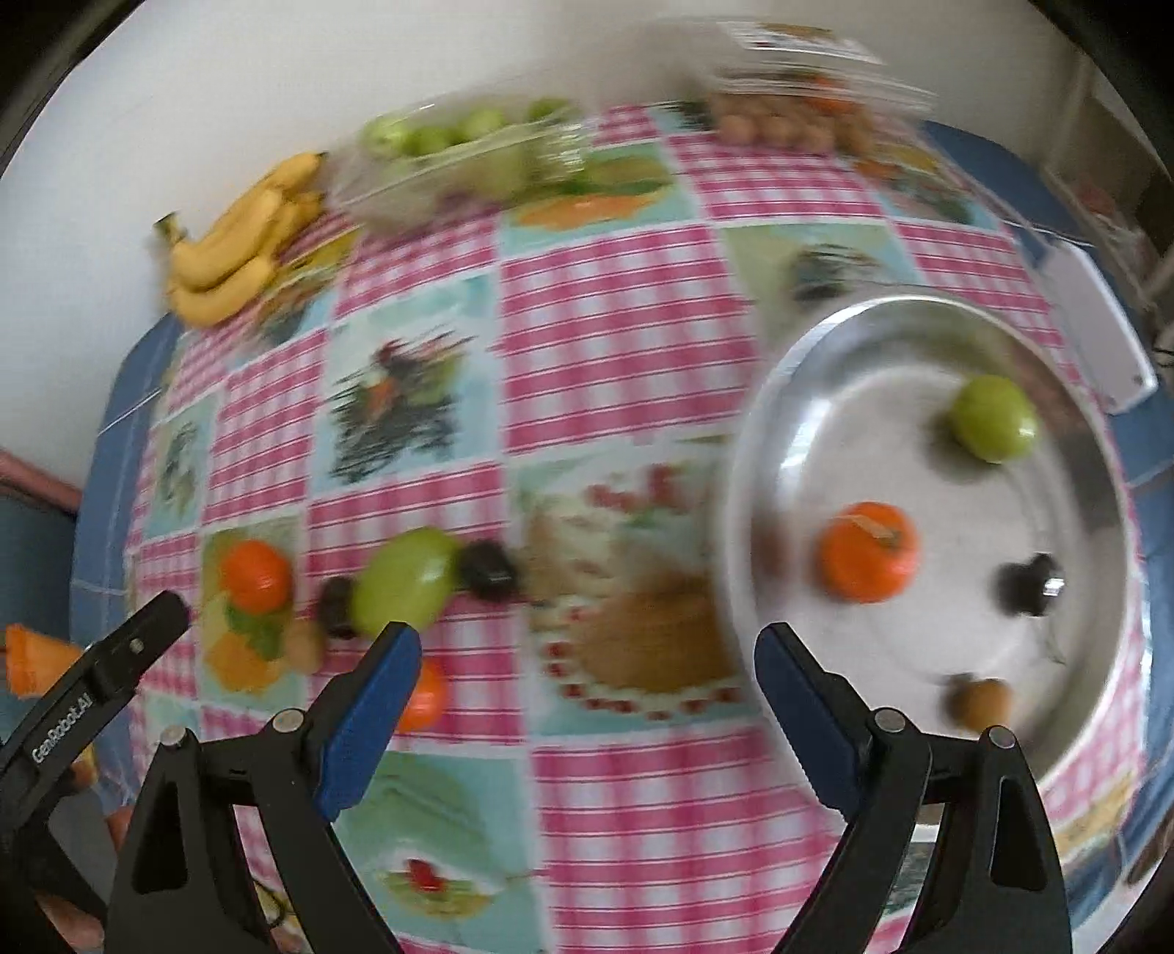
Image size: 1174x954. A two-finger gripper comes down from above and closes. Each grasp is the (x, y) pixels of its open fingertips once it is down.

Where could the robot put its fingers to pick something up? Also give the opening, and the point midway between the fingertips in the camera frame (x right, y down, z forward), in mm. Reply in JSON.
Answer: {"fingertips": [[266, 635], [278, 526]], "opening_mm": 62, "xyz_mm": [-174, 42, 203]}

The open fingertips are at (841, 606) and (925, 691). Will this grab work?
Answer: No

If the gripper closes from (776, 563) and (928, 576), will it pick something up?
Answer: Yes

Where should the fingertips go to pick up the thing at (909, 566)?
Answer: [[834, 487], [880, 629]]

